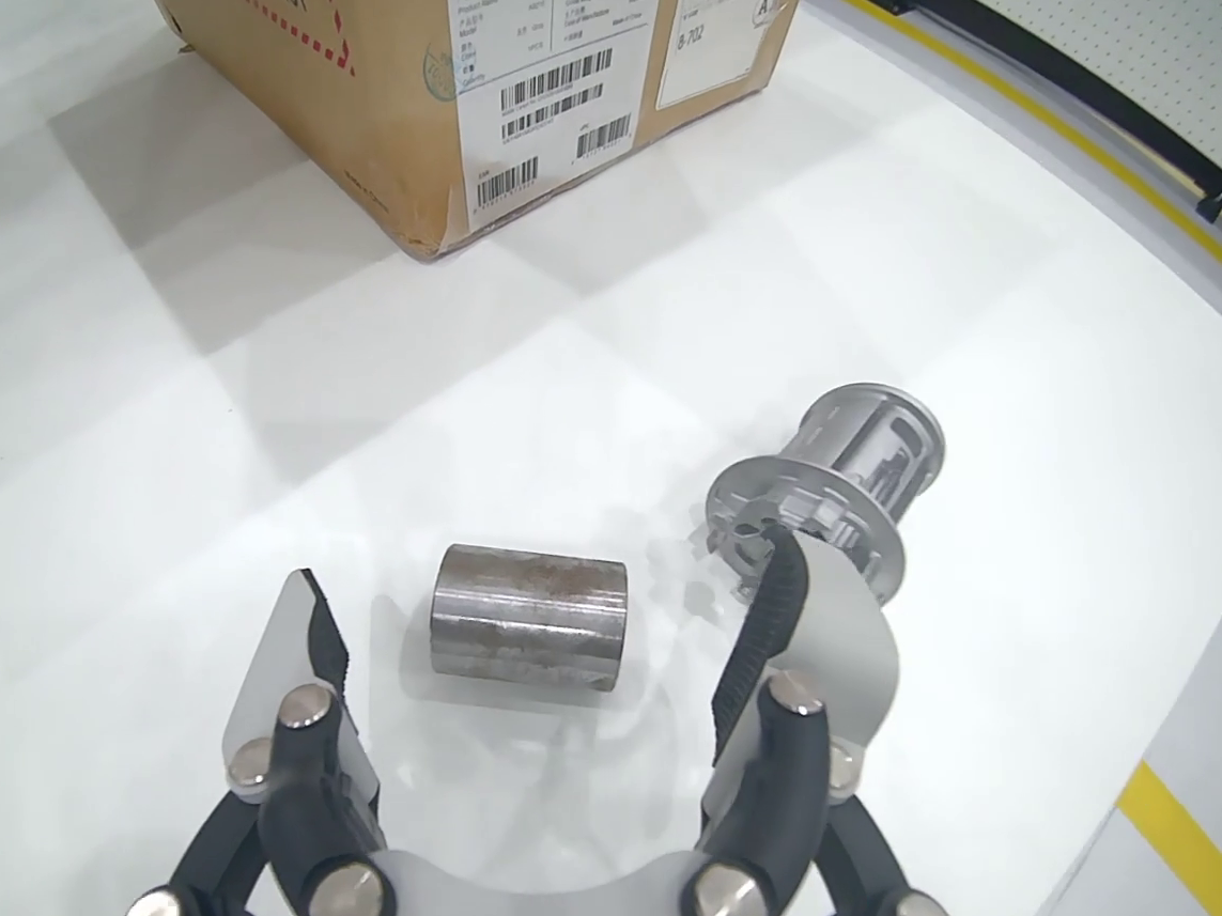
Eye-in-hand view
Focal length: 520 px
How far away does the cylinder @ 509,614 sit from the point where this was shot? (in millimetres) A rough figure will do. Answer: It's 130 mm away.
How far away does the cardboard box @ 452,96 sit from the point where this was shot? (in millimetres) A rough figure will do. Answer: It's 165 mm away.
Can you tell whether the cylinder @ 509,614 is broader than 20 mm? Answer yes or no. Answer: Yes
